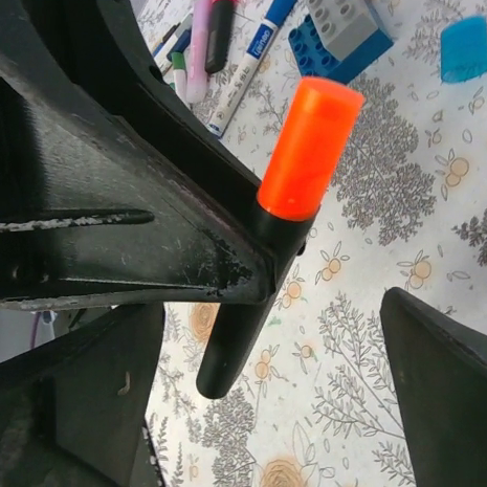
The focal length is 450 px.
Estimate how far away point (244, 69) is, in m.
0.407
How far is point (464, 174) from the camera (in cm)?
24.7
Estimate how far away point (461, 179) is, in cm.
24.7
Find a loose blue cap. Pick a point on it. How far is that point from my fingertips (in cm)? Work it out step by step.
Where the fingertips would meet: at (272, 296), depth: about 14.9 cm
Loose blue cap: at (466, 46), depth: about 25.0 cm
Ahead = object depth - fingertip depth = 25.0 - 14.9 = 10.1 cm
Right of the fingertips: about 10.8 cm
Down from the fingertips: about -12.6 cm
Straight-line distance = sqrt(ahead^2 + right^2 + down^2) = sqrt(10.1^2 + 10.8^2 + (-12.6)^2) = 19.4 cm
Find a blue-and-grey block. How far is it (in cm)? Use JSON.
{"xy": [339, 31], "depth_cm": 28.5}
